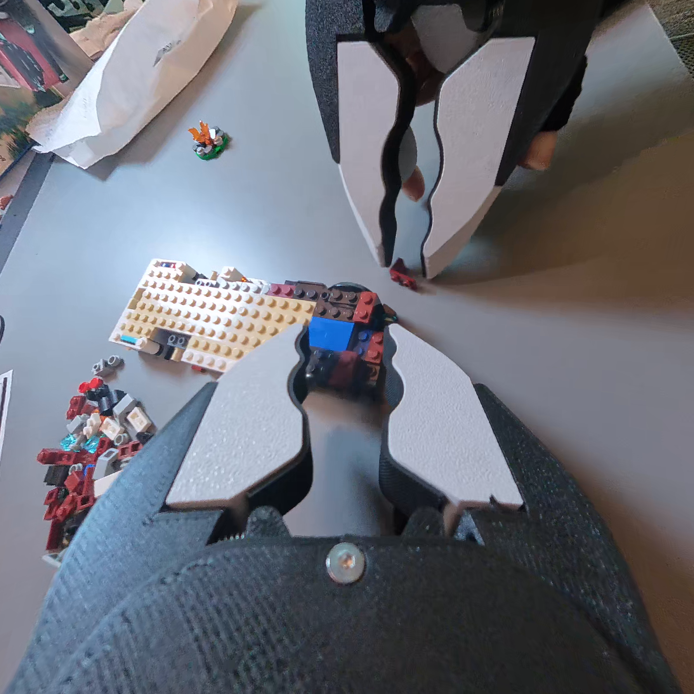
<question>At what distance from the camera does the grey desk seen at <540, 380> appear?</question>
<answer>Approximately 13.8 cm</answer>
<question>What distance separates the printed box seen at <7, 77> from the point at <245, 424>?</question>
<answer>Approximately 58.8 cm</answer>
<question>Give me the range from the camera to the crumpled white paper bag seen at <148, 65>.</question>
<answer>Approximately 31.3 cm</answer>
<question>Next: the smooth blue tile seen at <330, 333> or the tiny campfire model seen at <211, 140>, which is closer to the camera?</question>
<answer>The smooth blue tile</answer>
<question>Please compare the printed box seen at <7, 77> and the point at <245, 424> and say which is nearer to the camera.</question>
<answer>The point at <245, 424></answer>
